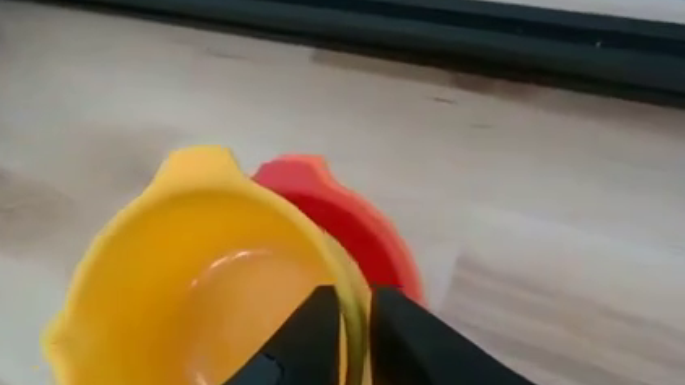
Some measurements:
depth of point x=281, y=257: 127 millimetres
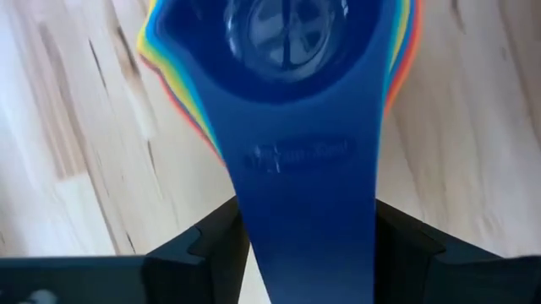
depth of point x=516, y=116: 115 millimetres
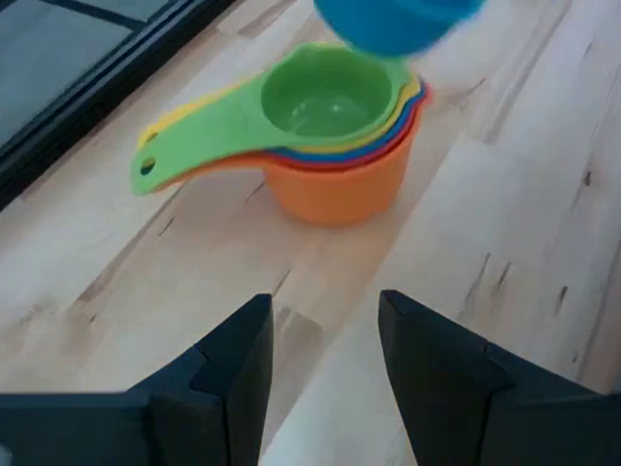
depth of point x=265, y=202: 248 millimetres
